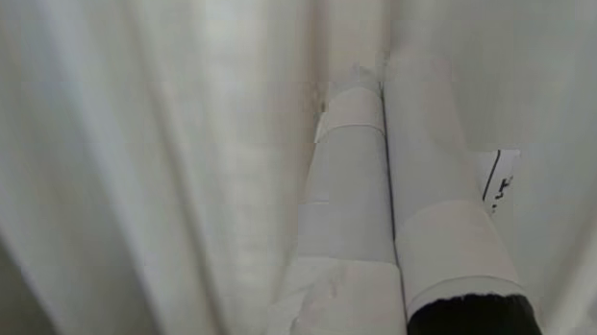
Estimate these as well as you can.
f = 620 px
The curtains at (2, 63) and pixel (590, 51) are 0.473 metres apart.
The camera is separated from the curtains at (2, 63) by 0.491 metres.
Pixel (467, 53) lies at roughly 0.511 metres from the camera.
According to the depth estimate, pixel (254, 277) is 0.507 metres from the camera.
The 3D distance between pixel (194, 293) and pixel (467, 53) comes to 0.305 metres.
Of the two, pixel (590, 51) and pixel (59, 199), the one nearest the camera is pixel (590, 51).
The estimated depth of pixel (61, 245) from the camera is 0.630 metres.
